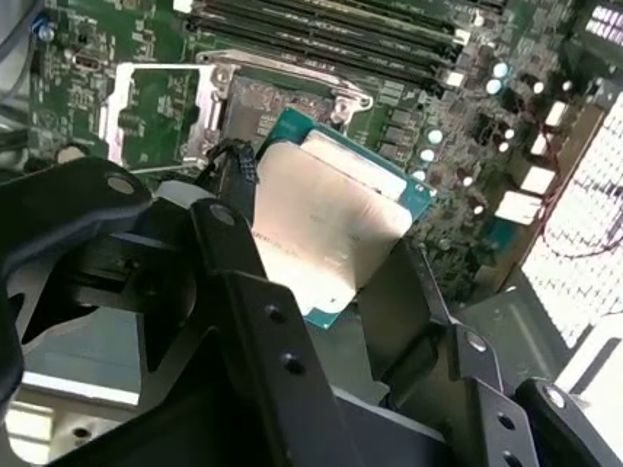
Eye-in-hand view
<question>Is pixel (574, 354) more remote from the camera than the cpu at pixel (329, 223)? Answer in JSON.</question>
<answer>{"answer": true}</answer>
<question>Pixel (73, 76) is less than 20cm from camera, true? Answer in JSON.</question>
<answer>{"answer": false}</answer>
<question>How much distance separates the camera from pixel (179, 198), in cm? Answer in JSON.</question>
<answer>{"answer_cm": 12.0}</answer>
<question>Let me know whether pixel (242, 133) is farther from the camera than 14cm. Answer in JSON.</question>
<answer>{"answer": true}</answer>
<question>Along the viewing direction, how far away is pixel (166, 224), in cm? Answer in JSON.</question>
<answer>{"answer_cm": 10.9}</answer>
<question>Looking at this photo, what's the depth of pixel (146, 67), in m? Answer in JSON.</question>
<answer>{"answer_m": 0.323}</answer>
